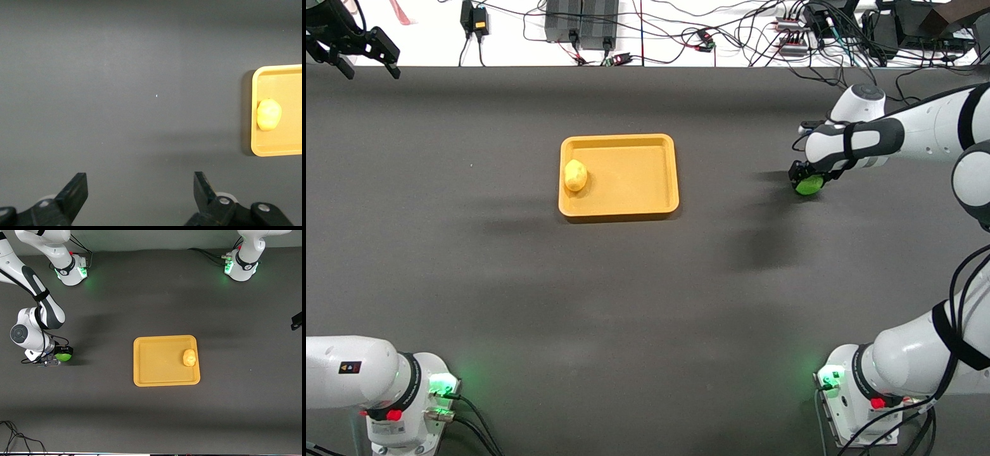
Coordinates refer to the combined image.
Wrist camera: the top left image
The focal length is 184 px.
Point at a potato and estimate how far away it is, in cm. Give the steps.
Pixel: (269, 114)
Edges: (268, 131), (269, 98)
Apparent size = sqrt((269 - 268)^2 + (131 - 98)^2) = 33 px
True size ≈ 8.8 cm
Distance = focal length * true size / apparent size = 184 * 8.8 / 33 = 49.1 cm
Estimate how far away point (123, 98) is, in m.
0.538
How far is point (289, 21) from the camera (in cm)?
51.7
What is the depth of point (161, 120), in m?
0.548
